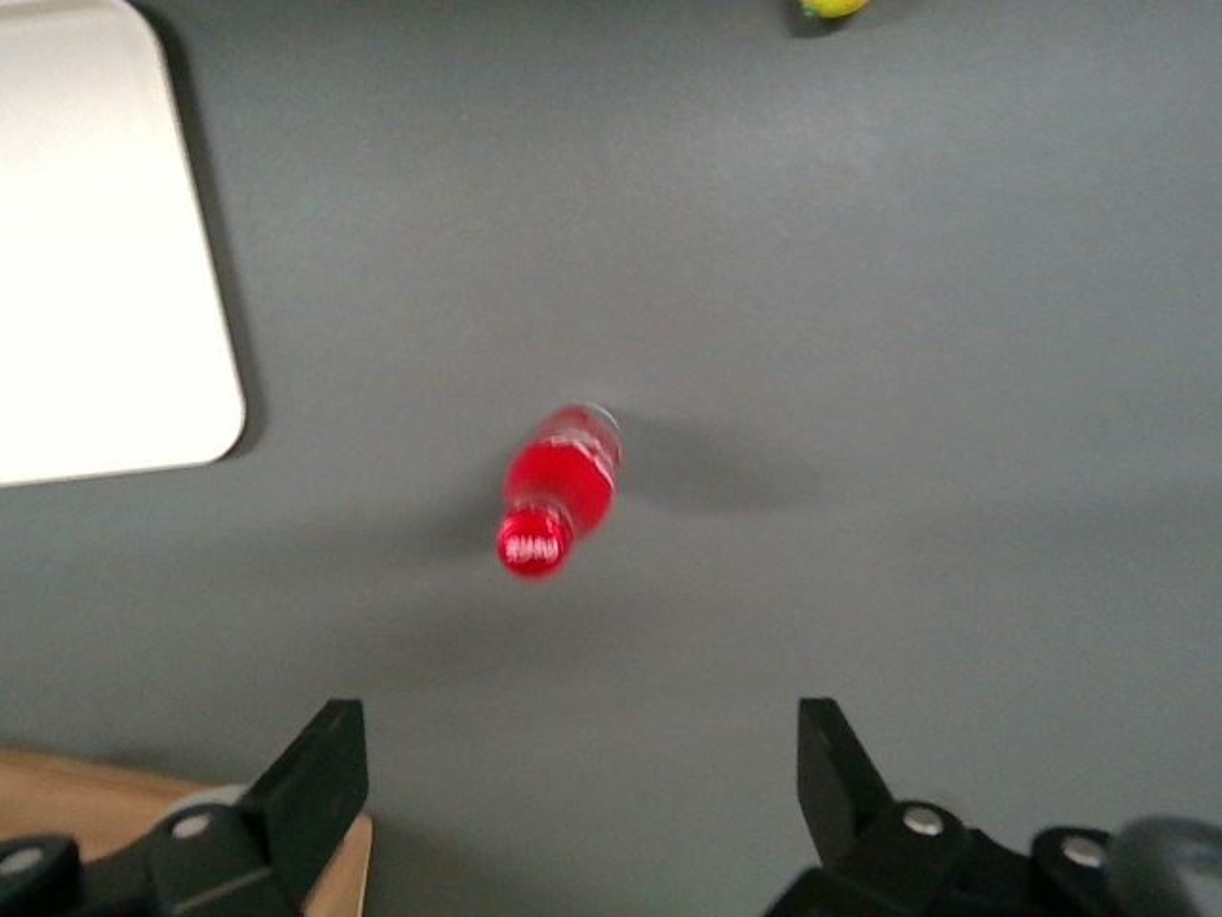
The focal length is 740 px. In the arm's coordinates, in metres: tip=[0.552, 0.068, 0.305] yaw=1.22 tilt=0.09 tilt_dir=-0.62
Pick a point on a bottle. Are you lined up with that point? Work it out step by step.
Bottle: at (554, 486)
Going straight down, the gripper lands at: (608, 493)
Gap right in the picture ~ -0.021 m
Gap up in the picture ~ 0.010 m
Picture right, in the arm's axes = (cos(yaw), sin(yaw)) = (cos(1.22), sin(1.22)) = (0.344, 0.939)
Picture up, in the arm's axes = (-sin(yaw), cos(yaw)) = (-0.939, 0.344)
Move = gap right * picture right + gap up * picture up = -0.021 * (0.344, 0.939) + 0.010 * (-0.939, 0.344) = (-0.017, -0.016) m
New position = tip + move = (0.552, 0.068) + (-0.017, -0.016) = (0.535, 0.052) m
Length of the move = sqrt((-0.017)**2 + (-0.016)**2) = 0.023 m
Lined up (within 0.02 m)? 0.023 >= 0.02, so no
